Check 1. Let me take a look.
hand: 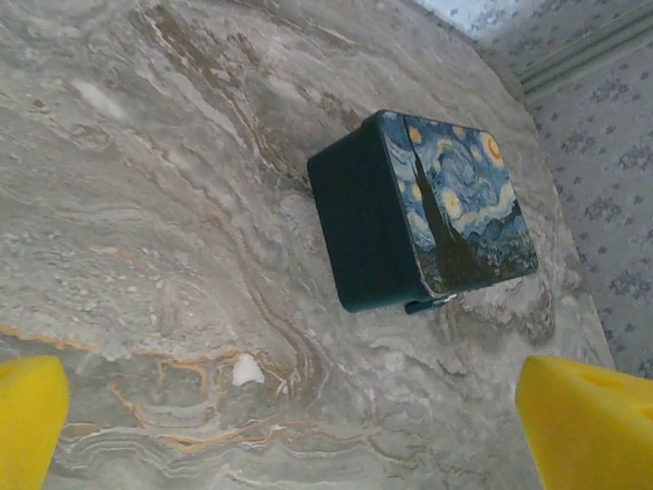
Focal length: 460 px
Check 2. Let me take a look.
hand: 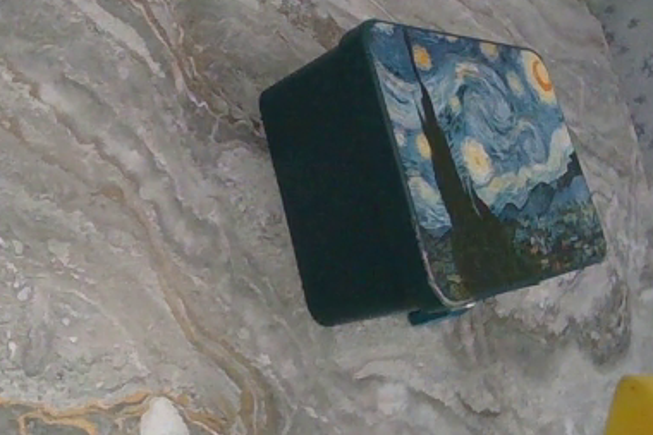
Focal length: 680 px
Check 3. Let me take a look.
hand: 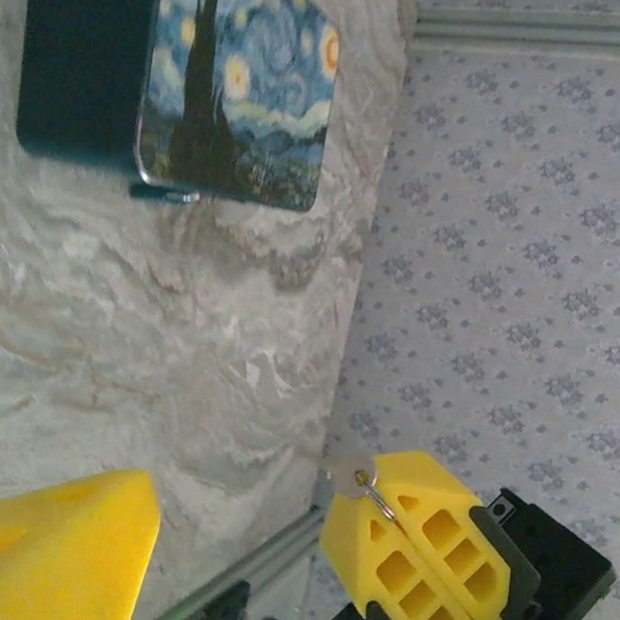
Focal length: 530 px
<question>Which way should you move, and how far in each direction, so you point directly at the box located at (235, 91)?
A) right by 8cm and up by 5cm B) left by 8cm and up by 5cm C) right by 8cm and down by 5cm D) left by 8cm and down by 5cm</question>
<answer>B</answer>
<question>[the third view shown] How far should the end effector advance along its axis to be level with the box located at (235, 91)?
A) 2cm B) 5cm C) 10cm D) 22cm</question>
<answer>D</answer>
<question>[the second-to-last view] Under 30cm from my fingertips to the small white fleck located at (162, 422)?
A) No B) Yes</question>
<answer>B</answer>
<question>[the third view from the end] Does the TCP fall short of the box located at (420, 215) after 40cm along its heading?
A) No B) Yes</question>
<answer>A</answer>
